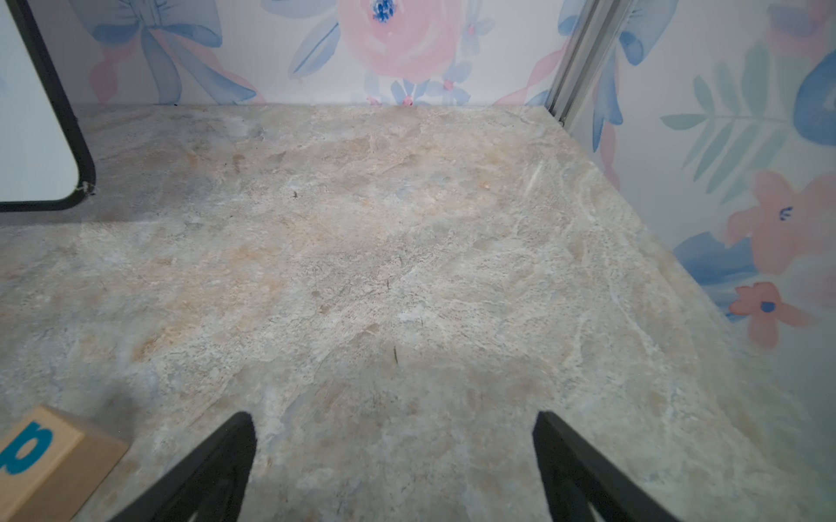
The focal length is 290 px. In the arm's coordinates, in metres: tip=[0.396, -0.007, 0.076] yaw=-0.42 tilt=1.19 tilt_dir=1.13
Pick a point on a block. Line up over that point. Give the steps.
Block: at (59, 455)
Where the gripper would land: (393, 466)
Offset right in the image ≈ -0.131 m
Offset up in the image ≈ -0.004 m
Image right, in the arm's axes = (cos(yaw), sin(yaw)) = (cos(-0.42), sin(-0.42)) = (0.913, -0.408)
Image up, in the arm's axes = (-sin(yaw), cos(yaw)) = (0.408, 0.913)
Move = offset right × image right + offset up × image up = -0.131 × (0.913, -0.408) + (-0.004) × (0.408, 0.913) = (-0.121, 0.050) m
Target = tip + move = (0.396, -0.007) + (-0.121, 0.050) = (0.275, 0.043) m
Distance to move = √((-0.121)² + 0.050²) = 0.131 m
Lined up already (within 0.02 m)? 0.131 ≥ 0.02, so no
